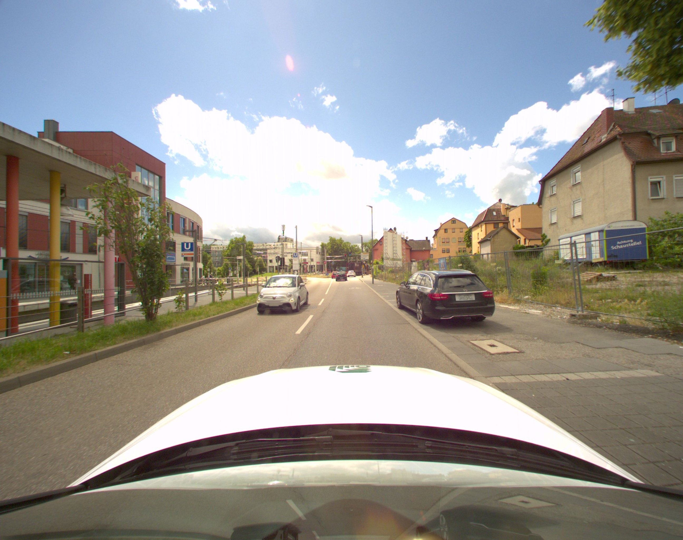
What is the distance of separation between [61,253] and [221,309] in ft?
16.6

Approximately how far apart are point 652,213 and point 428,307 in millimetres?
23055

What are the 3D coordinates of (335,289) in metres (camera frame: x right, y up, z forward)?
(-0.95, -1.87, 23.08)

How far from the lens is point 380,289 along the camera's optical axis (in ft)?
66.7

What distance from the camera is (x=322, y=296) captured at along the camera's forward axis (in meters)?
17.0

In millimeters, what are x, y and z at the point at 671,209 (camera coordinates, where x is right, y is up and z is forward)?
(22605, 4017, 17751)

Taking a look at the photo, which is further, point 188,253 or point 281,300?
point 188,253

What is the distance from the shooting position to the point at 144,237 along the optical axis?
302 inches

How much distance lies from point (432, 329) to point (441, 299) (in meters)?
0.76

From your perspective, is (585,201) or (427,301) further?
(585,201)

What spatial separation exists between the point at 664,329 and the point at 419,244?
64550 mm

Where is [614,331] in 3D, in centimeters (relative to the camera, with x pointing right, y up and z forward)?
(547, -127, 521)

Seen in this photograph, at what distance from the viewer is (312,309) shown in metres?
10.9

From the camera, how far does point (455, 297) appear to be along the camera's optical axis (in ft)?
20.7

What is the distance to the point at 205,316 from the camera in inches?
337

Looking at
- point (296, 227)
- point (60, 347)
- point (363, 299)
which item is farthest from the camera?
point (296, 227)

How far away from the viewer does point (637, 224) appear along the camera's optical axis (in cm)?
1605

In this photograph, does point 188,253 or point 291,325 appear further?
point 188,253

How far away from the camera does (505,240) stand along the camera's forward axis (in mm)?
33649

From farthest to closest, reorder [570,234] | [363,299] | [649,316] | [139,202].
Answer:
[570,234] > [363,299] > [139,202] > [649,316]

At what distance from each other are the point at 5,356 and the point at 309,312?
280 inches

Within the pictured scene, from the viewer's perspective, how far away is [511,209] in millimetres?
57019

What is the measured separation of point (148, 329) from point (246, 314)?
387 centimetres
